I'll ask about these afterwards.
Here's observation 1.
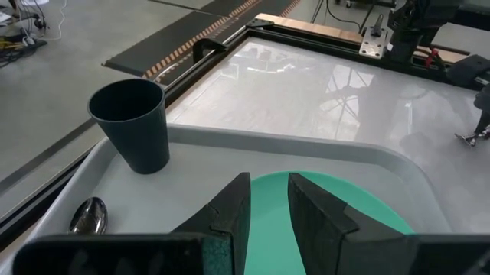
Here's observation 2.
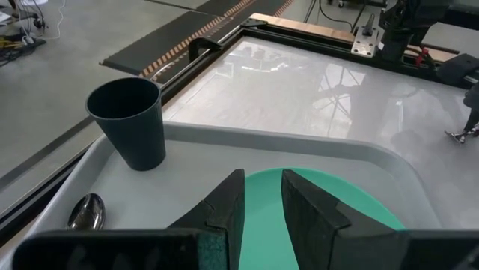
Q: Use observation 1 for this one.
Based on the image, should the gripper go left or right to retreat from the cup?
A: right
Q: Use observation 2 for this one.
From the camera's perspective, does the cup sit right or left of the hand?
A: left
